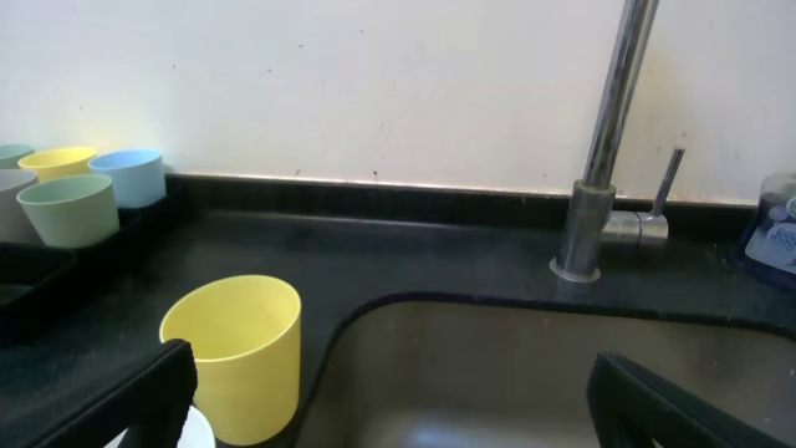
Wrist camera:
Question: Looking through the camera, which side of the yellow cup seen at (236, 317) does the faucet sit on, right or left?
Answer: right

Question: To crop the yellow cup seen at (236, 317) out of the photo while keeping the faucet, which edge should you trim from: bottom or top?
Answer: bottom

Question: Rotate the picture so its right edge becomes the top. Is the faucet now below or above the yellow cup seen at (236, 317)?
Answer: above

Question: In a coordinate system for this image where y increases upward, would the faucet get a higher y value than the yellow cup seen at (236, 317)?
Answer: yes

